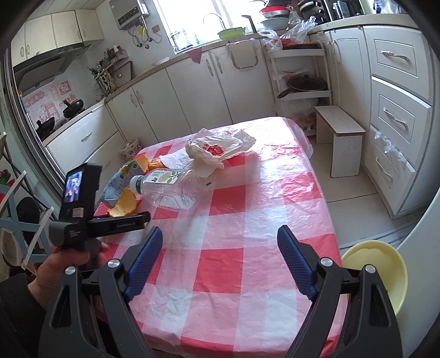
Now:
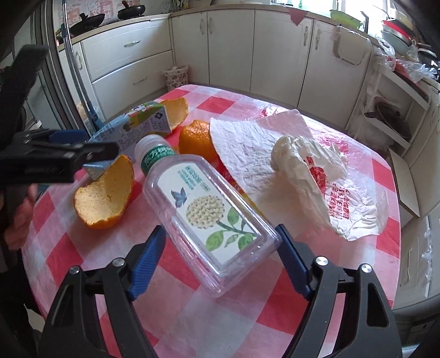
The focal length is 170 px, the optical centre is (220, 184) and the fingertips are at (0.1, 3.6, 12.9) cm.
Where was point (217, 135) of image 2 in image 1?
[165, 161]
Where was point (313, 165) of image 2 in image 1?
[209, 146]
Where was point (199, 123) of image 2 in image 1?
[155, 160]
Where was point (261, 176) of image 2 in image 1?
[189, 164]
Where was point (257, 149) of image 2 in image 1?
[186, 157]
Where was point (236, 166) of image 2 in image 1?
[178, 167]
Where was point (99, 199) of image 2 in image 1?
[118, 214]
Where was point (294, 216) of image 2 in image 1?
[207, 168]
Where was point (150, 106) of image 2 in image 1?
[129, 162]
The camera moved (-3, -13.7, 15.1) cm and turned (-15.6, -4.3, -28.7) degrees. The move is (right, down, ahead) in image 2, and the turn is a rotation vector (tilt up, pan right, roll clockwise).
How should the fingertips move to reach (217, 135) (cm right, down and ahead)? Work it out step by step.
In image 1: (165, 161)
Lens distortion: small
Without the rotation = (165, 161) rotated by (15.6, 4.3, 28.7) degrees = (205, 90)
Shift in y = 90 - 135 = -45 px
Pixels from centre = 90 - 184 = -94 px
Depth = (focal length * move down - pixels from centre * move ahead) / shift = (170 * (-13.7) - (-94) * 15.1) / (-45) = (-2329 - (-1419.4)) / (-45) = -909.6 / (-45) = 20.2 cm
Right of the camera = (x - centre x) * depth / focal length = (217 - 220) * 20.2 / 170 = -0.4 cm
Down from the camera = (y - centre y) * depth / focal length = (135 - 184) * 20.2 / 170 = -5.8 cm
From the fingertips = (right, down, depth) - fingertips = (-0.4, -5.8, 20.2) - (0.1, 3.6, 12.9) = (-0.5, -9.4, 7.3) cm
Between the fingers? no
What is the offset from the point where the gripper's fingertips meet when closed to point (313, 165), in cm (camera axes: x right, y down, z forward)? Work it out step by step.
In image 1: (209, 146)
Lens distortion: significant, but it mostly cancels in the depth
Without the rotation = (209, 146) rotated by (15.6, 4.3, 28.7) degrees = (255, 97)
Shift in y = 97 - 165 = -68 px
Pixels from centre = 97 - 184 = -87 px
Depth = (focal length * move down - pixels from centre * move ahead) / shift = (170 * (-13.7) - (-87) * 15.1) / (-68) = (-2329 - (-1313.7)) / (-68) = -1015.3 / (-68) = 14.9 cm
Right of the camera: about 9.1 cm
Down from the camera: about -1.9 cm
From the fingertips = (right, down, depth) - fingertips = (9.1, -1.9, 14.9) - (0.1, 3.6, 12.9) = (9.0, -5.5, 2.0) cm
Between the fingers? no
